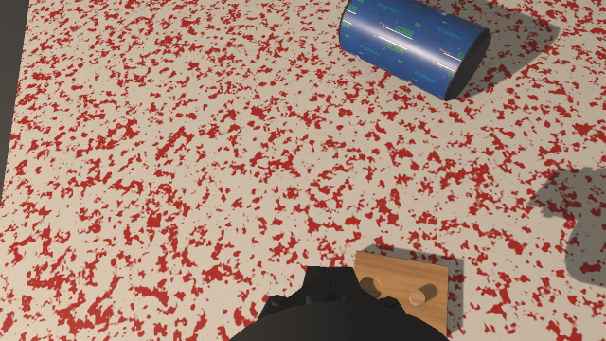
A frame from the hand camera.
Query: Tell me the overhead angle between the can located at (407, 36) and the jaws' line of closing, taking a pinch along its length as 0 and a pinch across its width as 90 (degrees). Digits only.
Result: 39
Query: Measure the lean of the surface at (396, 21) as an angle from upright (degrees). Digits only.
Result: 63
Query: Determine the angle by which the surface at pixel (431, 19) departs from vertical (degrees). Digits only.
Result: 88
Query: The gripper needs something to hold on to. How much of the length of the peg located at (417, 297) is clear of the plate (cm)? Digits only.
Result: 0.7
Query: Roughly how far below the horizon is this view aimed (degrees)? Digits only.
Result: 62
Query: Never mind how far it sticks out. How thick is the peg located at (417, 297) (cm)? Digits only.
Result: 1.0
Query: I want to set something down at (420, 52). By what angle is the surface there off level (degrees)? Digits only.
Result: 52
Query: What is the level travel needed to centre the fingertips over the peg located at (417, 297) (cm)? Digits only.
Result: 5.6
